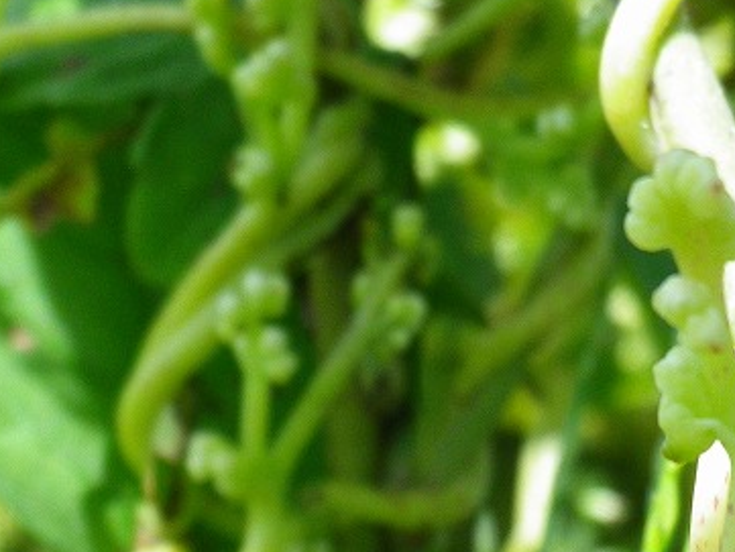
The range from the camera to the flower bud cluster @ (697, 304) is 7.3 in.
